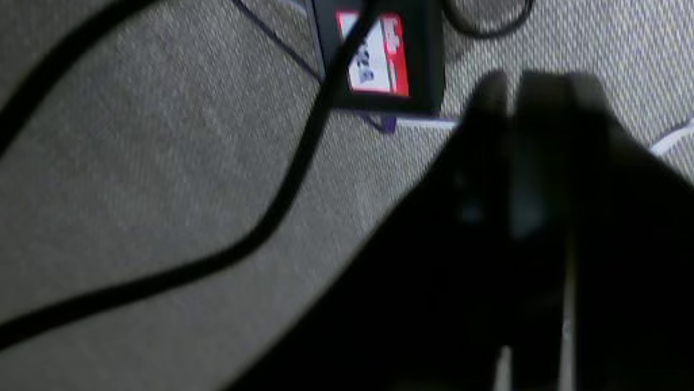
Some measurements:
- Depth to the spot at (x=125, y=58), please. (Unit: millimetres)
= 806
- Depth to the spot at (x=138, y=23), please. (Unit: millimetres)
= 771
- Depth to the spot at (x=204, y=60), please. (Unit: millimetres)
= 786
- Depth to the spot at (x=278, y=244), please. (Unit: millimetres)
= 966
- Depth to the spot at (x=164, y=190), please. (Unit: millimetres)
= 940
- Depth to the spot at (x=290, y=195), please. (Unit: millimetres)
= 899
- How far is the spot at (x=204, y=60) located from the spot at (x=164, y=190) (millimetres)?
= 211
